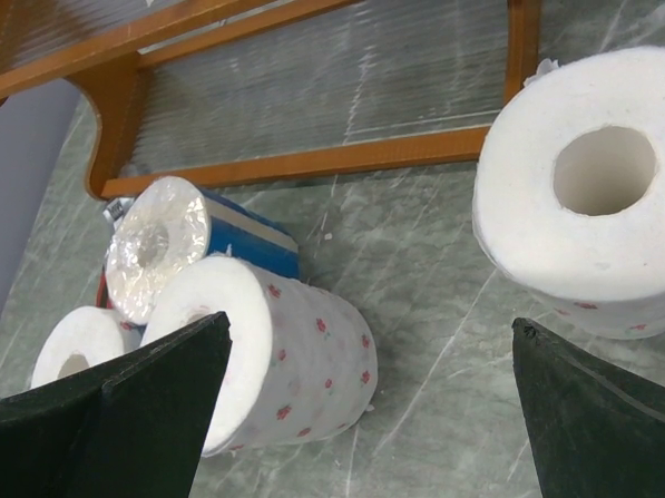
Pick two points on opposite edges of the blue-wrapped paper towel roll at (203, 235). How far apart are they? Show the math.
True size ≈ 12.4 cm
Opposite edges: (106, 265), (263, 217)
Apparent size = √((263 − 106)² + (265 − 217)²) = 164 px
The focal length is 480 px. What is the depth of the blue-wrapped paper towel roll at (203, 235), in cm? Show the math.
Depth = focal length × true size ÷ apparent size = 480 × 12.4 ÷ 164 = 36.3 cm
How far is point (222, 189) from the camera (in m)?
0.487
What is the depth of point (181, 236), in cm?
33.5
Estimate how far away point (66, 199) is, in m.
0.639
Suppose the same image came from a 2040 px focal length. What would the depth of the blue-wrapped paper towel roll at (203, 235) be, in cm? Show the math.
Depth = focal length × true size ÷ apparent size = 2040 × 12.4 ÷ 164 = 154.2 cm
